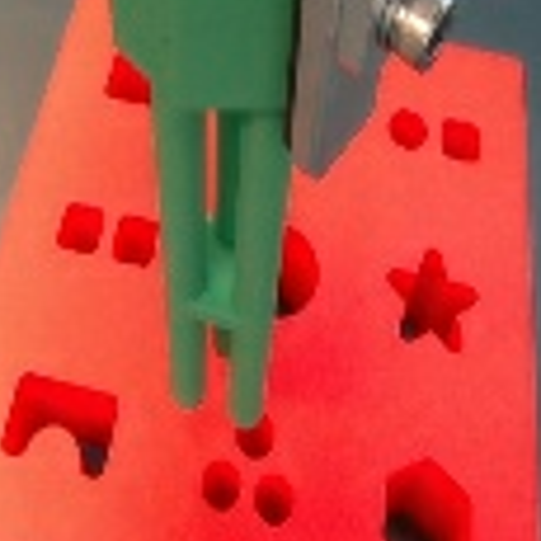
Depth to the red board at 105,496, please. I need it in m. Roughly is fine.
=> 0.27 meters
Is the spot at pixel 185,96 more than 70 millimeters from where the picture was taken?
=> yes
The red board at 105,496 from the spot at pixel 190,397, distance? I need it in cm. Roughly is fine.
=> 5 centimeters
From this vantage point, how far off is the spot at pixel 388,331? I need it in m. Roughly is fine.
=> 0.31 meters
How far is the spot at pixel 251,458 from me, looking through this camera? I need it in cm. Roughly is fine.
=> 30 centimeters
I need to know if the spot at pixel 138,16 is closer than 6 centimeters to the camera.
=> no
